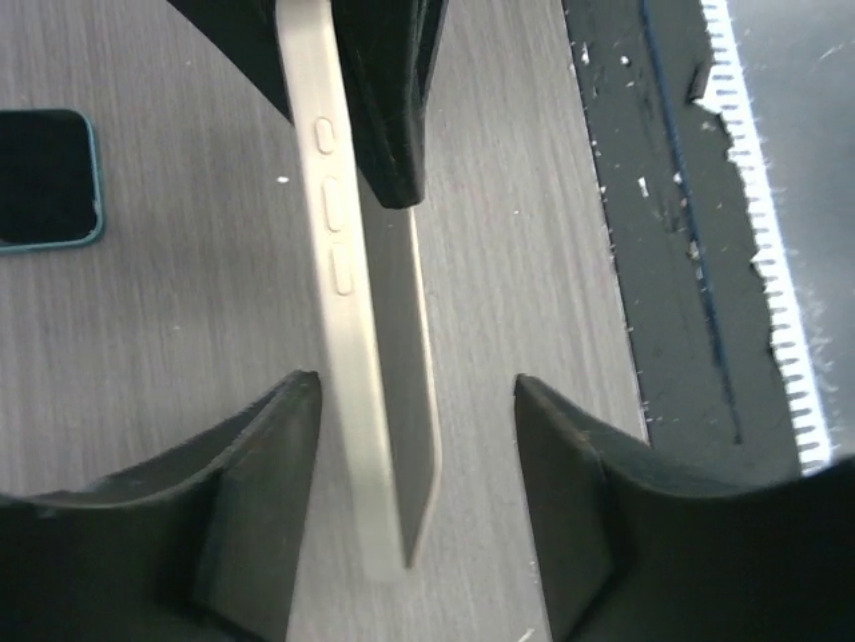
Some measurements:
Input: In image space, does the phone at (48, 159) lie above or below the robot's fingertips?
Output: above
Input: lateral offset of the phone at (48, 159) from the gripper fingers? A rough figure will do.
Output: left: 182 mm
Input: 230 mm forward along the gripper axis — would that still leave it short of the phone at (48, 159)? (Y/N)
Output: N
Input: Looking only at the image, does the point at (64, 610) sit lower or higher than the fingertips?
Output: lower
